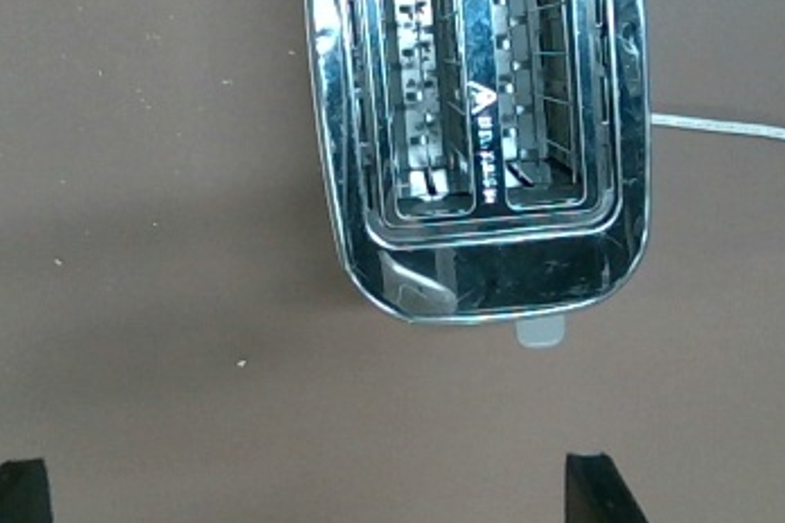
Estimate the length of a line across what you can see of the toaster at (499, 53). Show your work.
Actual span ≈ 15.5 cm
Opposite edges: (309, 67), (642, 44)
Apparent span = √((642 - 309)² + (67 - 44)²) = 334 px
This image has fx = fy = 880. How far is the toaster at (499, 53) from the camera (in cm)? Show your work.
Distance = focal length × actual span / apparent span = 880 × 15.5 / 334 = 40.8 cm
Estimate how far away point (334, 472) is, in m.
0.618
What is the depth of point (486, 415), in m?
0.610
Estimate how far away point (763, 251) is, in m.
0.589
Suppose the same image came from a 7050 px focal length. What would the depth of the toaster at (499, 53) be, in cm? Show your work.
Distance = focal length × actual span / apparent span = 7050 × 15.5 / 334 = 327.2 cm
